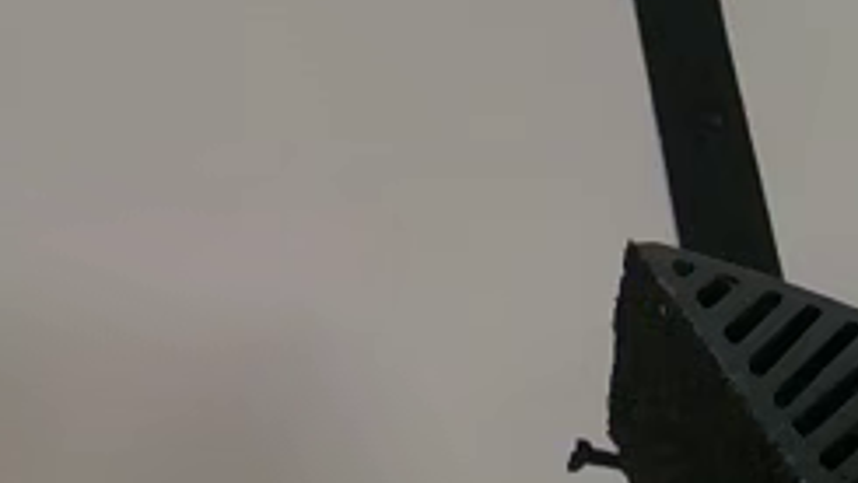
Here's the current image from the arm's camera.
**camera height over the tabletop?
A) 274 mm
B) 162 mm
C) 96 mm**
A

